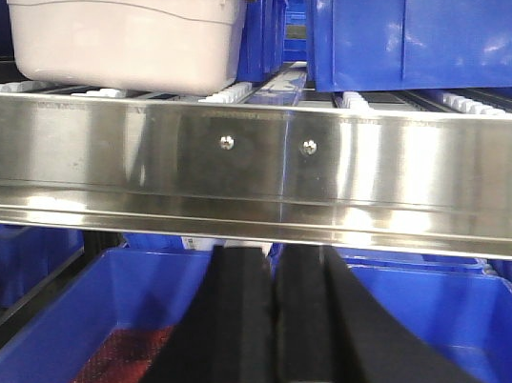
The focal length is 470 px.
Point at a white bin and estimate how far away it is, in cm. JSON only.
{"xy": [97, 22], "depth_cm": 57.2}
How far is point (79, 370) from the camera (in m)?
0.824
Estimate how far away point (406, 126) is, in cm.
32.0
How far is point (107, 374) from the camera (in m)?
0.835
